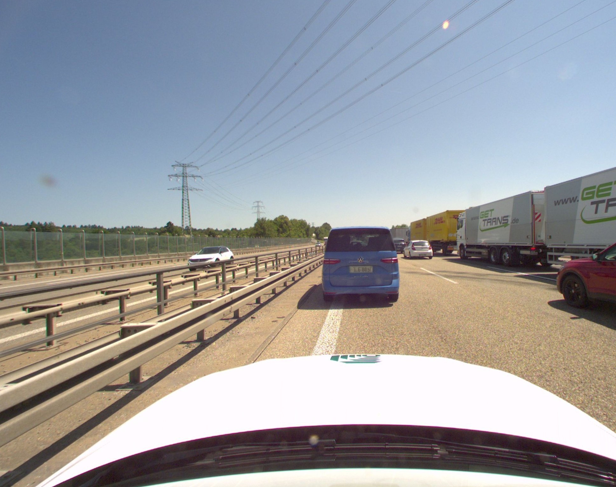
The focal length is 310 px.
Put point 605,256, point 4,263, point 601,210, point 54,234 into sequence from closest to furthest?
point 605,256 < point 601,210 < point 4,263 < point 54,234

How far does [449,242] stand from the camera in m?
26.1

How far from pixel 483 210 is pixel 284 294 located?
598 inches

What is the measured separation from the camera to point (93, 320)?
292 inches

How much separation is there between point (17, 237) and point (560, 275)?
1260 inches

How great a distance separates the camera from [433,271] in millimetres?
13846

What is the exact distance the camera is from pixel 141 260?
35.0 meters

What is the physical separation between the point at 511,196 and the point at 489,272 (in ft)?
14.7

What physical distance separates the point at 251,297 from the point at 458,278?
843 cm

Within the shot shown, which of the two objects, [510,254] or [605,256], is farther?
[510,254]

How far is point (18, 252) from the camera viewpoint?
24.9 m

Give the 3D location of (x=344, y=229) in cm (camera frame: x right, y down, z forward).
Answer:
(91, -32, 716)

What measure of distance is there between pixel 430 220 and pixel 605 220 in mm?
23041

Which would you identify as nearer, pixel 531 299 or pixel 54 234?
pixel 531 299

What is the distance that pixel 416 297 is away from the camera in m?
7.66

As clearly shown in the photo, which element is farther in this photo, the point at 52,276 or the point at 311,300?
the point at 52,276

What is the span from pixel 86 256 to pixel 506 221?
33420mm

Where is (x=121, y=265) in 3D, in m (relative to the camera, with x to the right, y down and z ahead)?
(-17.34, 2.00, 32.21)

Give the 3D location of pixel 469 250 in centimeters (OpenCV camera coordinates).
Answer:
(1138, 47, 2010)

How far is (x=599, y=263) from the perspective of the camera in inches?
206

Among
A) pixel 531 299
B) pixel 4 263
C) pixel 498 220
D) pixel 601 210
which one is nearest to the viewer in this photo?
pixel 531 299

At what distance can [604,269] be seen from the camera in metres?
5.06

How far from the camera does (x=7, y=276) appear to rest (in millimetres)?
22786
